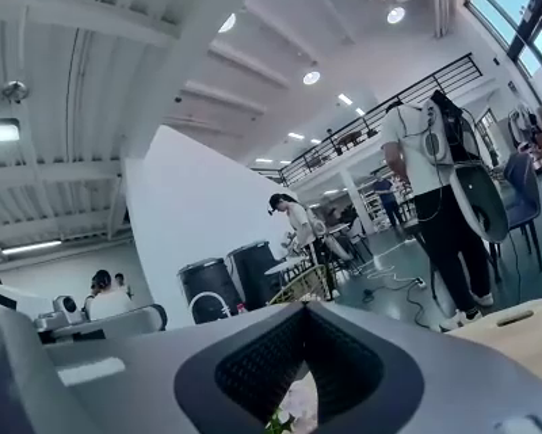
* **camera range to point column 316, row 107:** 6.3 m.
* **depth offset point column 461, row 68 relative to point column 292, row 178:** -4.5 m.
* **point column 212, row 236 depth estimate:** 3.0 m.
